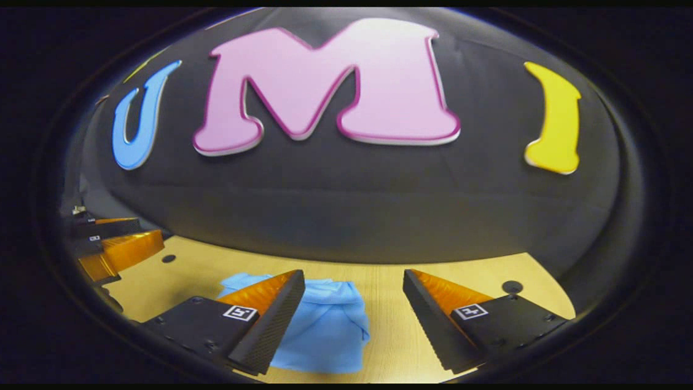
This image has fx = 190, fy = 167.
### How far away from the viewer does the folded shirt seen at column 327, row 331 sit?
About 22.6 centimeters.

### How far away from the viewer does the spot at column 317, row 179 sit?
About 27.9 centimeters.

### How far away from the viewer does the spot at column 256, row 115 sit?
About 21.5 centimeters.

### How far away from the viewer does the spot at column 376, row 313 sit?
About 27.1 centimeters.

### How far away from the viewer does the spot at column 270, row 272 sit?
About 39.8 centimeters.

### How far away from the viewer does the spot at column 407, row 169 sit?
About 25.4 centimeters.

